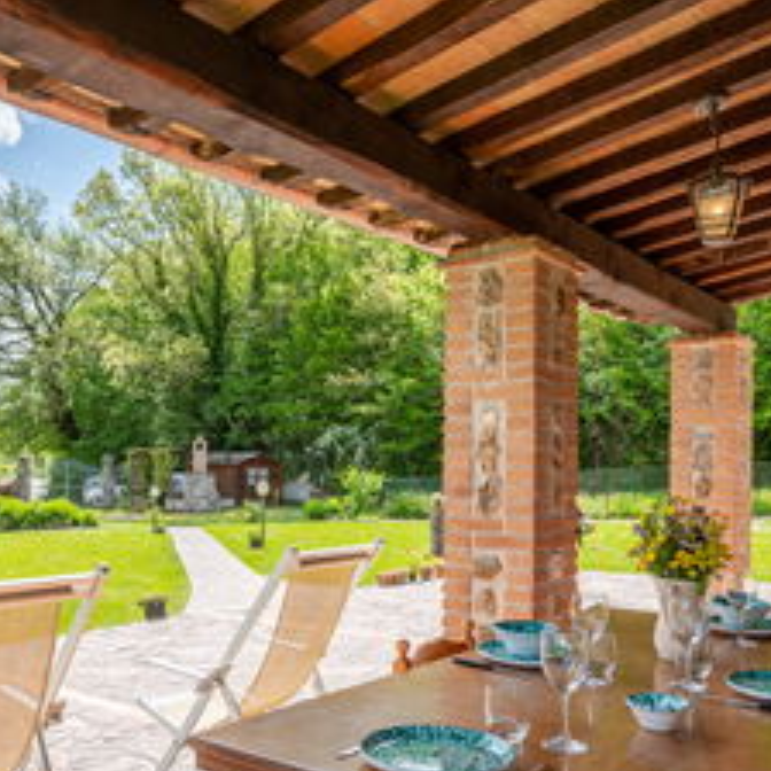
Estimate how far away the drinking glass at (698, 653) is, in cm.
201.9
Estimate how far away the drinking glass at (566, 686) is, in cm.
160.2
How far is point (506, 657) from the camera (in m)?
2.254
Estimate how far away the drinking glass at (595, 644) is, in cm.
171.3
